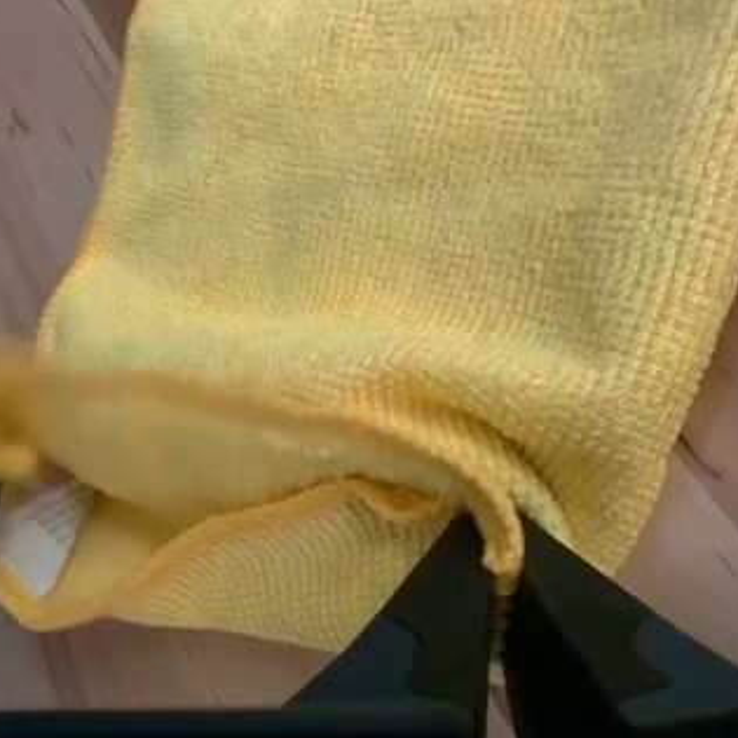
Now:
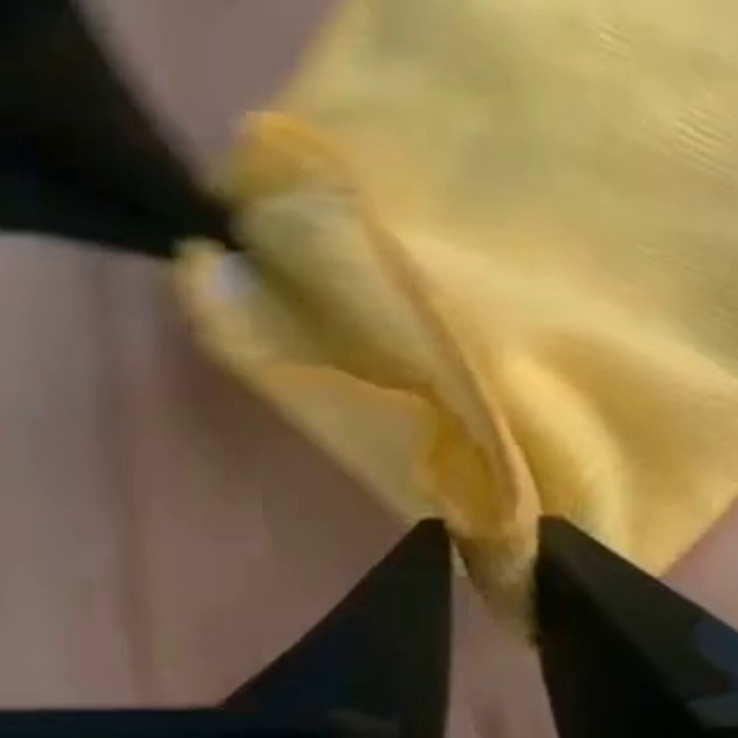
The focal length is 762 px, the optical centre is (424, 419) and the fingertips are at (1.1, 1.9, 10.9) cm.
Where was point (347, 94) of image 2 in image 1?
[146, 195]
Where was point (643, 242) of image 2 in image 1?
[465, 246]
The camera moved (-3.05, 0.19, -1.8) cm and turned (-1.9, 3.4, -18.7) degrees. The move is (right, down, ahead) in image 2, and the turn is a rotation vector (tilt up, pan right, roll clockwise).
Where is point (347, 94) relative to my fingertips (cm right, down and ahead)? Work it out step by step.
Same point in image 1: (146, 195)
Lens distortion: small
With the camera's turn undone = (146, 195) rotated by (1.9, -3.4, 18.7) degrees = (185, 75)
Shift in x = 185 - 347 = -162 px
Pixels from centre = 185 - 424 = -239 px
Depth = (focal length * move right - pixels from centre * move ahead) / shift = (762 * (-3.05) - (-239) * (-1.8)) / (-162) = (-2324.1 - 430.2) / (-162) = -2754.3 / (-162) = 17.0 cm
Right of the camera = (x - centre x) * depth / focal length = (347 - 424) * 17.0 / 762 = -1.7 cm
Down from the camera = (y - centre y) * depth / focal length = (94 - 419) * 17.0 / 762 = -7.3 cm
From the fingertips = (right, down, depth) - fingertips = (-1.7, -7.3, 17.0) - (1.1, 1.9, 10.9) = (-2.8, -9.2, 6.1) cm
Is that point where the fingertips would close? no
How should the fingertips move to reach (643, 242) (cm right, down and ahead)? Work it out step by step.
Same point in image 1: (465, 246)
Lens distortion: small
With the camera's turn undone = (465, 246) rotated by (1.9, -3.4, 18.7) degrees = (478, 235)
Shift in x = 478 - 643 = -165 px
Pixels from centre = 478 - 424 = 54 px
Depth = (focal length * move right - pixels from centre * move ahead) / shift = (762 * (-3.05) - 54 * (-1.8)) / (-165) = (-2324.1 - (-97.2)) / (-165) = -2226.9 / (-165) = 13.5 cm
Right of the camera = (x - centre x) * depth / focal length = (643 - 424) * 13.5 / 762 = 3.9 cm
Down from the camera = (y - centre y) * depth / focal length = (242 - 419) * 13.5 / 762 = -3.1 cm
From the fingertips = (right, down, depth) - fingertips = (3.9, -3.1, 13.5) - (1.1, 1.9, 10.9) = (2.8, -5.0, 2.6) cm
Is that point where the fingertips would close? no
